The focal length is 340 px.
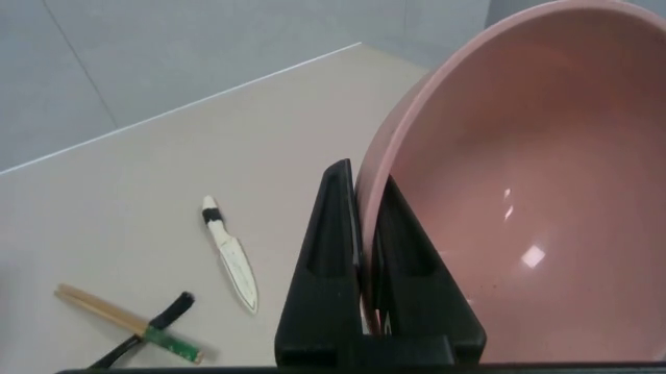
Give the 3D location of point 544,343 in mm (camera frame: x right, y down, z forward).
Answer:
(90, 67, 142)

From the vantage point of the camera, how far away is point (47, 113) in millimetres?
572

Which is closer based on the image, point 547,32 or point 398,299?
point 398,299

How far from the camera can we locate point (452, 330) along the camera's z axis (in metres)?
0.062

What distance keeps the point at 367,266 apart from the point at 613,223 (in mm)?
131

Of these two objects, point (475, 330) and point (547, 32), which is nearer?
point (475, 330)

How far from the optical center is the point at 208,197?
495mm

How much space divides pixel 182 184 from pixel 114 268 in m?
0.165

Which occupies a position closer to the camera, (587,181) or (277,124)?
(587,181)

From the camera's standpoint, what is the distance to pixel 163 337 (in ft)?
1.052

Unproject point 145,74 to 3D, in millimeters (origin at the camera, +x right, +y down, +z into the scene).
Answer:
(-358, -214, 638)

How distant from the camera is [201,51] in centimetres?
68.3

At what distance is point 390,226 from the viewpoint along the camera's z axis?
8.6 centimetres

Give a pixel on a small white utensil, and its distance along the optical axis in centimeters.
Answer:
[231, 258], 41.1 centimeters

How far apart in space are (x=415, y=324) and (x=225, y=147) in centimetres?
60.7

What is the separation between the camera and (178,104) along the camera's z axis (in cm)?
70.7

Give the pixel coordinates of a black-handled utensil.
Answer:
(167, 313)

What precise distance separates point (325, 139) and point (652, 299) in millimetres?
539

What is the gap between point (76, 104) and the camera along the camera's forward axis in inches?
23.35
